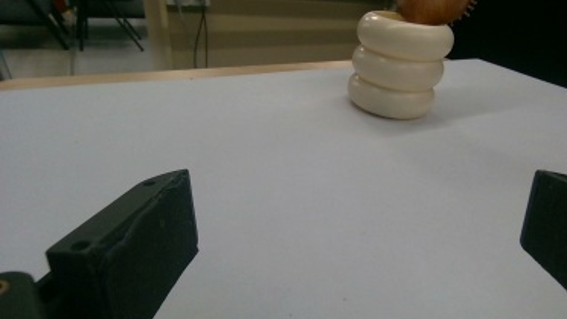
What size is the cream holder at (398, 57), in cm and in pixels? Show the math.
Actual size ≈ 9.3 cm
Edges: (384, 115), (408, 23)
Apparent size = √((408 - 384)² + (115 - 23)²) = 95 px
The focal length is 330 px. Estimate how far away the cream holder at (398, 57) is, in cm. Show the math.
Depth = focal length × actual size / apparent size = 330 × 9.3 / 95 = 32.3 cm
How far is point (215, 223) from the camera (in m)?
0.207
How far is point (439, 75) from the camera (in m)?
0.359
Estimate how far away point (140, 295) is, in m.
0.066
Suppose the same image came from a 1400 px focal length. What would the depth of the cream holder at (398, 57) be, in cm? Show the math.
Depth = focal length × actual size / apparent size = 1400 × 9.3 / 95 = 137.1 cm
